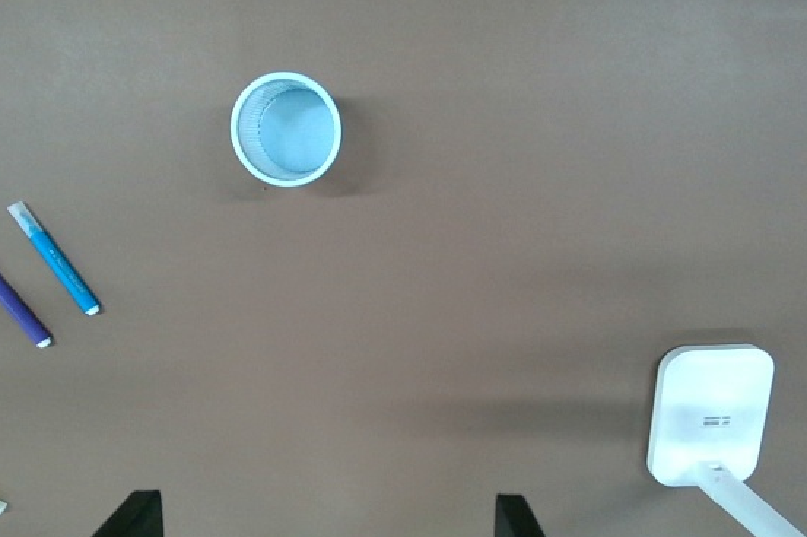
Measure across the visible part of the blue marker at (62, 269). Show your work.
Real size ≈ 13.6 cm
Opposite edges: (13, 203), (95, 312)
Size in pixels = √((95 − 13)² + (312 − 203)²) = 136 px
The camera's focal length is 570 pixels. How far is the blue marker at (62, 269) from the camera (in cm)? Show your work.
Depth = focal length × real size / size in pixels = 570 × 13.6 / 136 = 57.0 cm
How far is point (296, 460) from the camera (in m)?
0.655
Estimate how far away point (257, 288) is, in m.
0.596
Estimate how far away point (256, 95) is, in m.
0.470
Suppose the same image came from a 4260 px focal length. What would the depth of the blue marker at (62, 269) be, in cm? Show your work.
Depth = focal length × real size / size in pixels = 4260 × 13.6 / 136 = 426.0 cm
